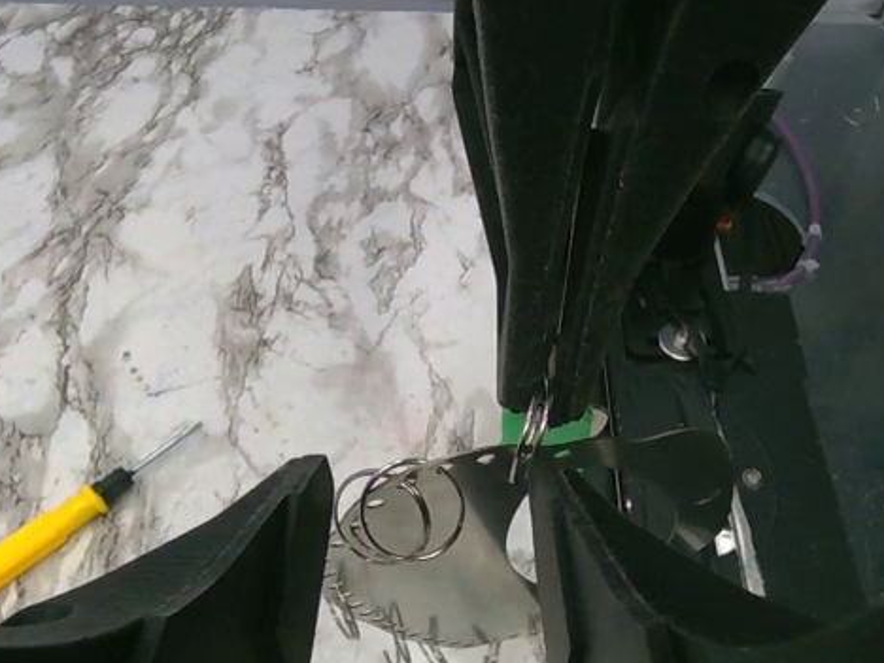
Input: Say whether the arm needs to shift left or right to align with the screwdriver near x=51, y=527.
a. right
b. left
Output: b
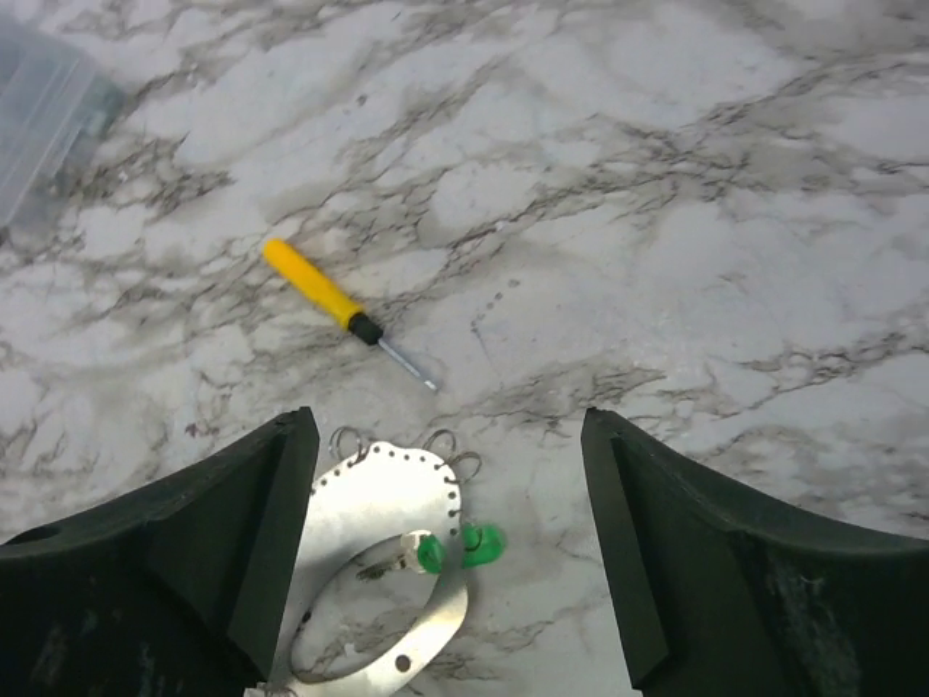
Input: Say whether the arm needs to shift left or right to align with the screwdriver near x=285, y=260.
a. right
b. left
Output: b
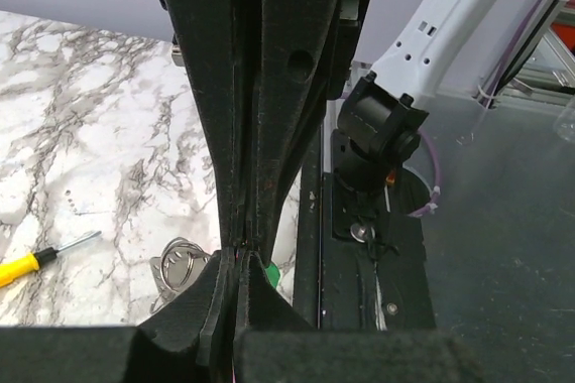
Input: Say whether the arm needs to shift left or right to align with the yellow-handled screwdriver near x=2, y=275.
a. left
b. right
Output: a
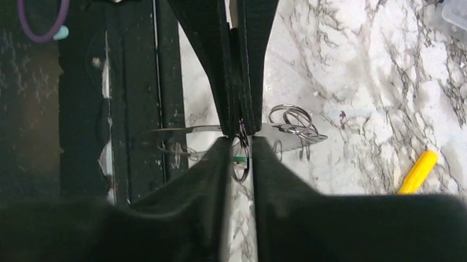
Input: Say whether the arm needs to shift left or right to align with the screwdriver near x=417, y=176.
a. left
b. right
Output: b
